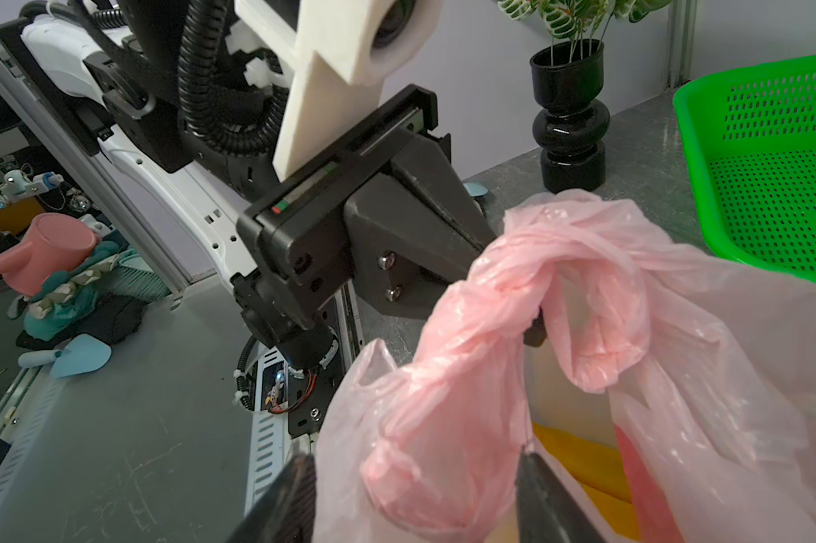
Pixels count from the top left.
Lining up with the thin pink plastic bag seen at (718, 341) — what's the left/right and up/down move for the gripper? I need it in inches.
3.5 inches to the right, 0.6 inches up
How much farther forward along the gripper's pointing direction is the thin pink plastic bag than the fingertips? I need it in inches.
1.2 inches
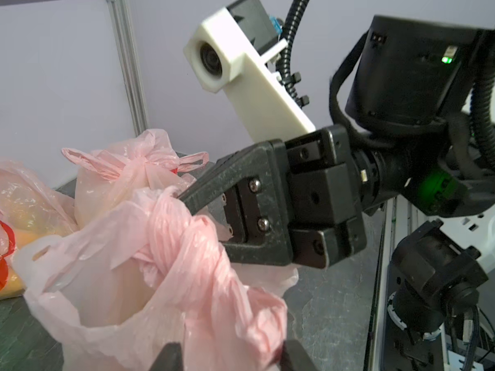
How much farther forward along the gripper's pointing direction is the plastic bag seen at (141, 162) than the fingertips? I need it in inches.
14.8 inches
